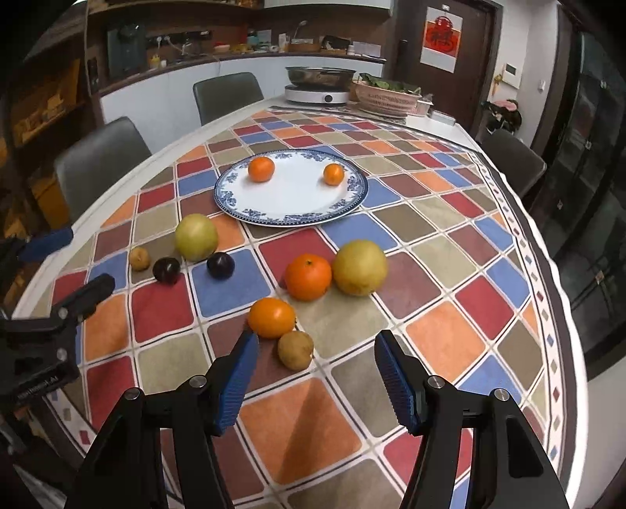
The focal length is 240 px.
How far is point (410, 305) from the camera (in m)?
0.21
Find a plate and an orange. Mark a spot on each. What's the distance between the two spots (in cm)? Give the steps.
Plate: at (296, 197), depth ≈ 31.3 cm
Orange: at (309, 273), depth ≈ 19.6 cm
Gap across the image ≈ 10.2 cm
Depth gap = 31.3 − 19.6 = 11.7 cm
Straight-line distance = √(gap across the image² + depth gap²) = √(10.2² + 11.7²) = 15.5 cm
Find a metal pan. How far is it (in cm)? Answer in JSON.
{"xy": [313, 78], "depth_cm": 63.7}
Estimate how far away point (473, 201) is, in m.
0.36
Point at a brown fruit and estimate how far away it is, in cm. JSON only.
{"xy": [137, 257], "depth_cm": 21.1}
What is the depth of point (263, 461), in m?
0.12
